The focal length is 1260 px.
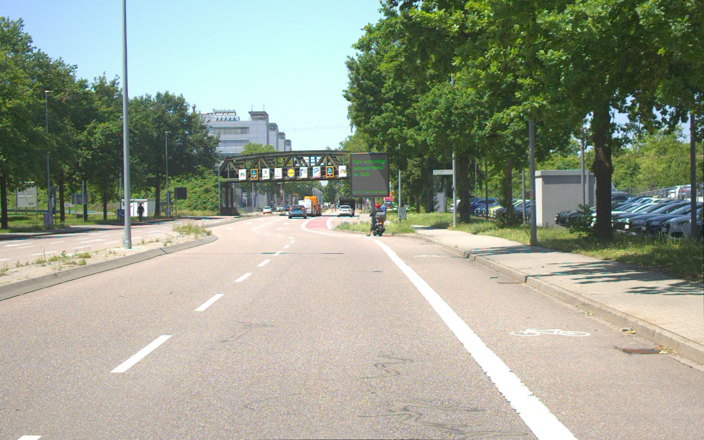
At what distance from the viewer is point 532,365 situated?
1193cm

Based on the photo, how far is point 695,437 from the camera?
8.33m

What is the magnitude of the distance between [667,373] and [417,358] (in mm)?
2385

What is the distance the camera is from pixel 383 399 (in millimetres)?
9828

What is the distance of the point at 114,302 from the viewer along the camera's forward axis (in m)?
18.3

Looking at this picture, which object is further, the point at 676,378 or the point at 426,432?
the point at 676,378

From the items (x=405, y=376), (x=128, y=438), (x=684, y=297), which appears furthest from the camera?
(x=684, y=297)

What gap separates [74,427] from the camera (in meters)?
8.50

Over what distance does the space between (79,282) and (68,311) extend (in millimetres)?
5789

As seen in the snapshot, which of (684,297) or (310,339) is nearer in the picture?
(310,339)

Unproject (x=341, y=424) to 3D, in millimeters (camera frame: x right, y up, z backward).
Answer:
(-54, -1429, -8663)

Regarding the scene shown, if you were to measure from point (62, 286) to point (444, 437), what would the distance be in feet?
46.9

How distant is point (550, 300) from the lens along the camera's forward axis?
1948cm

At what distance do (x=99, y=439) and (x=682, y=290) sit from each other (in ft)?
42.8

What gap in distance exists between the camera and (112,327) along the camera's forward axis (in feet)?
48.8

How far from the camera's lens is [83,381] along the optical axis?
10595 mm

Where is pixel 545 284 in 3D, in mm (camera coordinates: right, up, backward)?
(3454, -1206, -22214)

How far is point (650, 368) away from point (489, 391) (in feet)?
7.23

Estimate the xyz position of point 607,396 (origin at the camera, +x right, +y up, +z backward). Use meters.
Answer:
(2.05, -1.44, -10.03)

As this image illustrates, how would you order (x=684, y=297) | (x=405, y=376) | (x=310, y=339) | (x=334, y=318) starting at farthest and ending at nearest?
(x=684, y=297) → (x=334, y=318) → (x=310, y=339) → (x=405, y=376)

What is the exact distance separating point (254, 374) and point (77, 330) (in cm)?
407

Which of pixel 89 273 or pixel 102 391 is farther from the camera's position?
pixel 89 273

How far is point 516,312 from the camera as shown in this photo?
57.1 feet
